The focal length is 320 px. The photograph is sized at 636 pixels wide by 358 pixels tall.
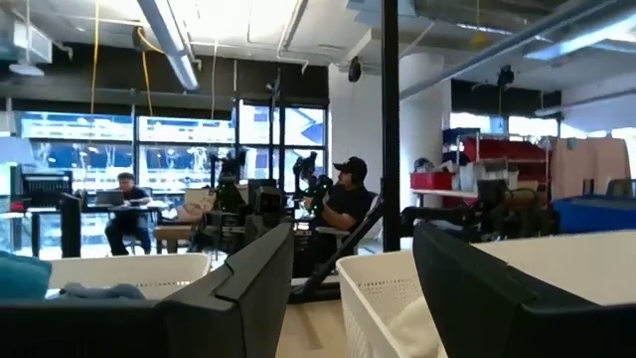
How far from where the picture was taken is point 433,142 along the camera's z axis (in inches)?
139.71

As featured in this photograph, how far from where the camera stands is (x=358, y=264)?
295 mm

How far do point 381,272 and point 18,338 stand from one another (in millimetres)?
283

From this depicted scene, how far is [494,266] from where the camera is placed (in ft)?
0.239

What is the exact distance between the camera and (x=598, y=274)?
1.187 ft

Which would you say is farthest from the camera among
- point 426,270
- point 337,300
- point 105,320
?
point 337,300

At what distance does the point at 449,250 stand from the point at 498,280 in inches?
0.66

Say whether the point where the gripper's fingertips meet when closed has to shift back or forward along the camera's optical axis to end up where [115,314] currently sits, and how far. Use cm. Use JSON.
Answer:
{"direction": "back", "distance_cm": 7.5}

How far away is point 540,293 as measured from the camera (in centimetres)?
6.1

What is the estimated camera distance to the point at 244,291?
0.201ft

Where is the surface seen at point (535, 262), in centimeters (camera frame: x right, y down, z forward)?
(23.0, 8.6, 34.2)

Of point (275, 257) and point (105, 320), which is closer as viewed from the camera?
point (105, 320)

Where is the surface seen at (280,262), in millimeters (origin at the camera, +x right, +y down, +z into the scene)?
(-11, 21, 85)

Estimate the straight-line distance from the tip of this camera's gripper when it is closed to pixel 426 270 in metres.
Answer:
0.028

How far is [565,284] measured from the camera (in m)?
0.352

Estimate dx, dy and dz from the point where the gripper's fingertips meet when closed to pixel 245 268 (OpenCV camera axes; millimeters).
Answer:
(-27, 0, -39)

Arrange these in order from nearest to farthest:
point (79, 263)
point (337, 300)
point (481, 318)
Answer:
1. point (481, 318)
2. point (79, 263)
3. point (337, 300)

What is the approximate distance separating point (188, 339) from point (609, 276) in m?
0.482

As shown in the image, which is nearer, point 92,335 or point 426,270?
point 92,335

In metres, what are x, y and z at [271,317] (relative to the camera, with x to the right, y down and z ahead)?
(-0.012, 0.034, 0.079)

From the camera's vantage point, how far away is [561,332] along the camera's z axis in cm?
4.7

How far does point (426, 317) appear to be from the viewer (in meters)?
0.280

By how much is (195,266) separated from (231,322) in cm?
27.7

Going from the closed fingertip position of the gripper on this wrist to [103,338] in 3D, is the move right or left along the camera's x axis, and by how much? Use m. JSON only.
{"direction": "left", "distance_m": 0.034}

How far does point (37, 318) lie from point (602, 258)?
1.593 ft

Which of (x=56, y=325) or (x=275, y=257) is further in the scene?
(x=275, y=257)

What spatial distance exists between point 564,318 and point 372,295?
0.850 ft
